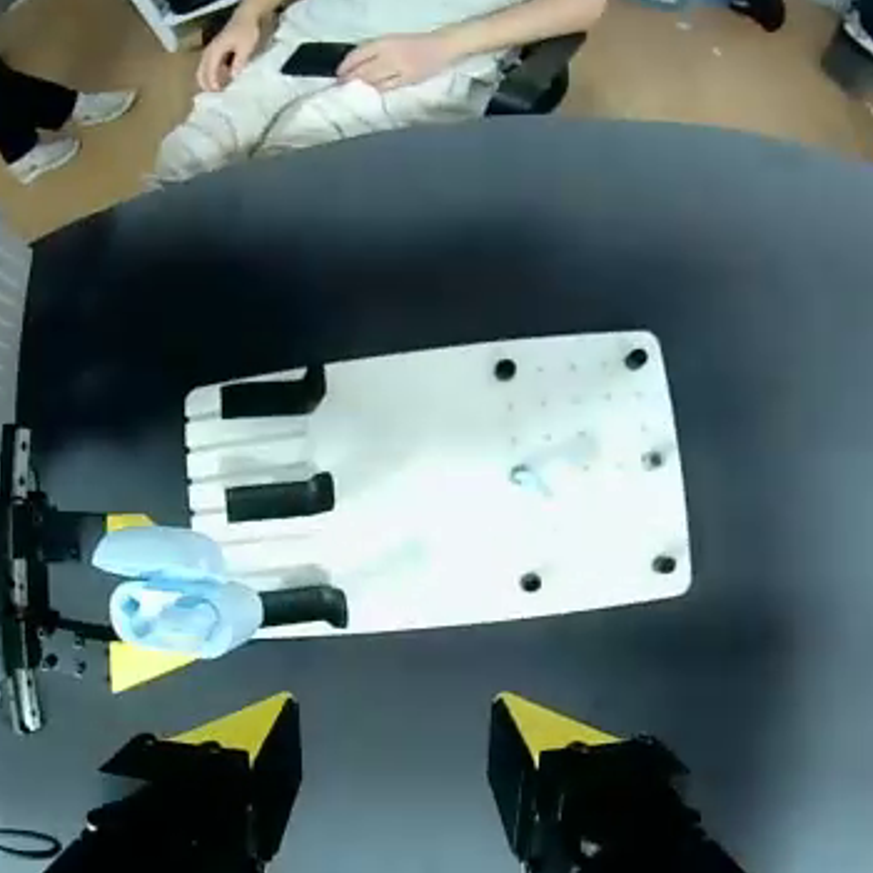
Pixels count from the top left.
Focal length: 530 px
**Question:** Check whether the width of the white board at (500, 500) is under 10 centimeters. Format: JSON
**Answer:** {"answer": false}

